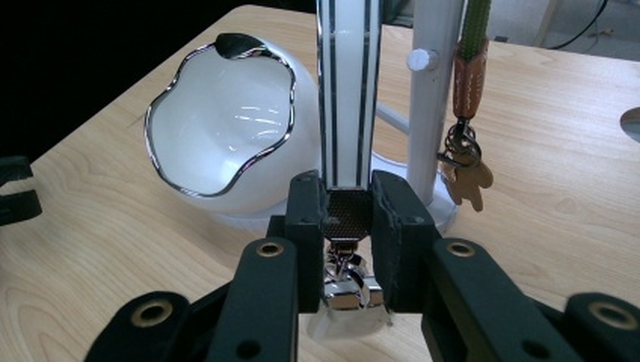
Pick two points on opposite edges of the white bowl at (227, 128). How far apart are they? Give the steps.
Real size: about 11.9 cm
Edges: (184, 196), (295, 59)
Apparent size = sqrt((295 - 184)^2 + (196 - 59)^2) = 176 px
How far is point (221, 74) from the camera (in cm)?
26.8
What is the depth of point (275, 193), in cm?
22.3
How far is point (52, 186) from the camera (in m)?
0.353
